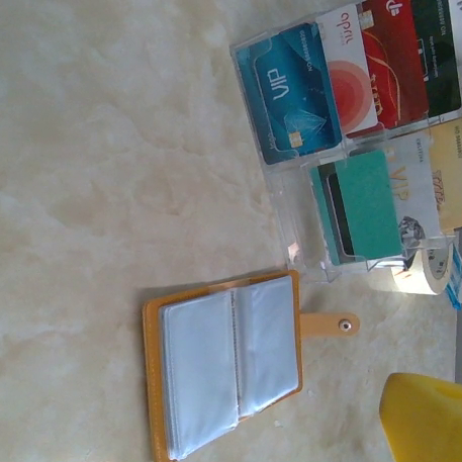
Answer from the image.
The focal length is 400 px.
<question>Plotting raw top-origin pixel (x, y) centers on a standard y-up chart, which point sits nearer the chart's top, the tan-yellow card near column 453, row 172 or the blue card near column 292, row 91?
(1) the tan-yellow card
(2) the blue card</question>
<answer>(1) the tan-yellow card</answer>
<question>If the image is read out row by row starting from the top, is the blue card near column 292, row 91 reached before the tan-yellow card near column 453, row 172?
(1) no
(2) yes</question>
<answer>(2) yes</answer>
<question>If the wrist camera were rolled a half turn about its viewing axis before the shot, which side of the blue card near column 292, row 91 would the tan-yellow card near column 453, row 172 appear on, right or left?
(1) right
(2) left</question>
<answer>(2) left</answer>
